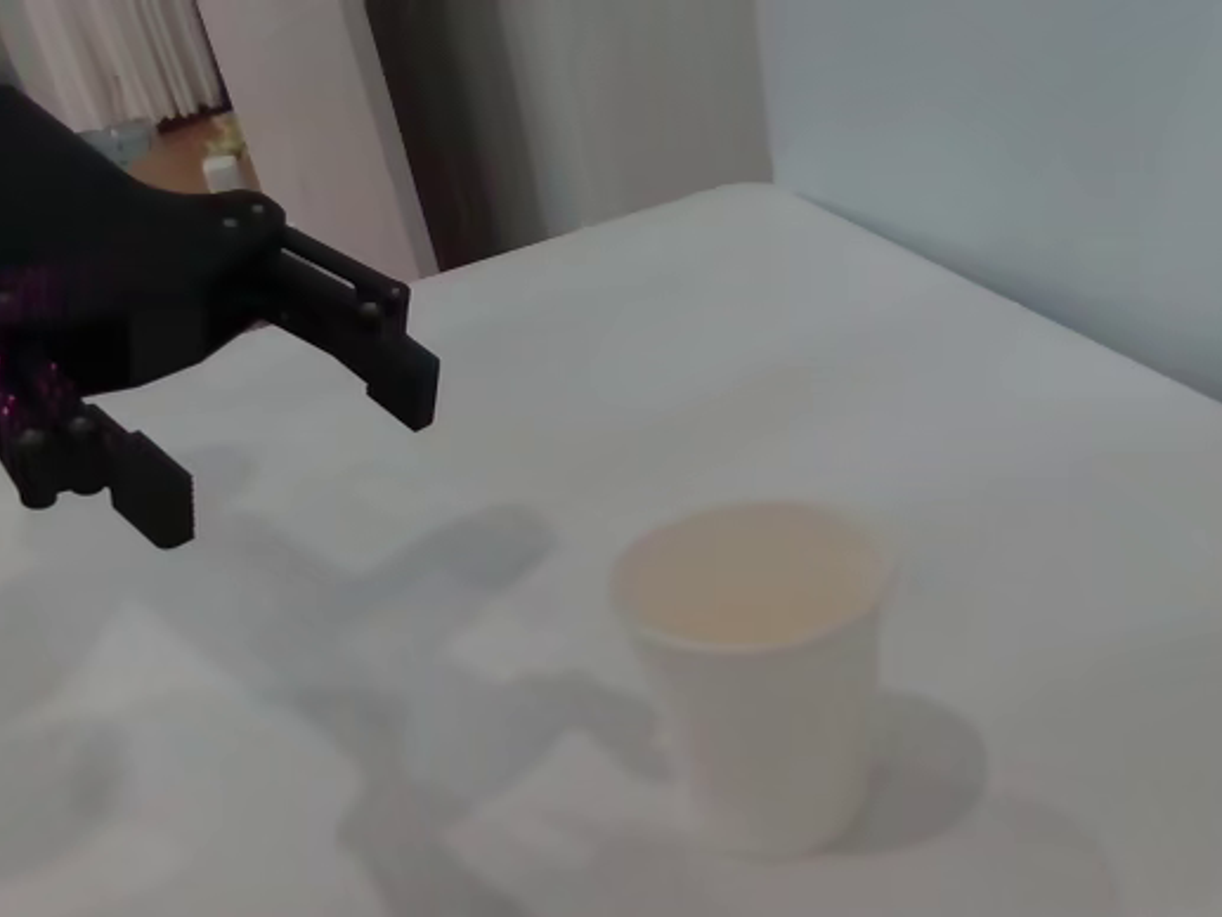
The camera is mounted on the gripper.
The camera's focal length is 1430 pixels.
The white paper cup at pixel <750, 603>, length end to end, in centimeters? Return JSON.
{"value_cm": 9.7}
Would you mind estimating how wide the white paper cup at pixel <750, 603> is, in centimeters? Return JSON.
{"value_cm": 5.9}
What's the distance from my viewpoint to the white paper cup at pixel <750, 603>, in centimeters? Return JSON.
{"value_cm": 40.8}
